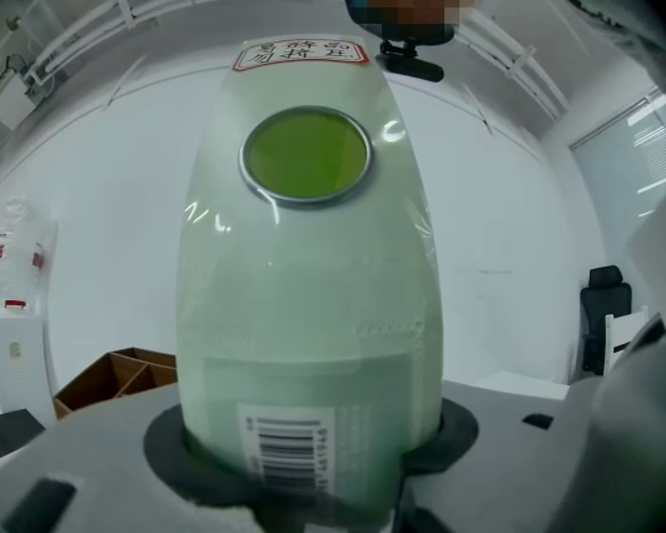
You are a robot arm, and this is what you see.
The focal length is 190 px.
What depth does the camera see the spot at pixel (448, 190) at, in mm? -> Looks like 704 millimeters.
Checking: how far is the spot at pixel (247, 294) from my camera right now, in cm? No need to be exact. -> Depth: 6 centimeters.
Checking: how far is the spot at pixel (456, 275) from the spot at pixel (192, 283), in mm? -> roughly 754 millimeters
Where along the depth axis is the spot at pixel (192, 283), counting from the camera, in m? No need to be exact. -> It's roughly 0.06 meters from the lens.
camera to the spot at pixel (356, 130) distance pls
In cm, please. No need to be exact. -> About 8 centimeters from the camera.
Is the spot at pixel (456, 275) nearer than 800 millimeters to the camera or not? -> Yes.
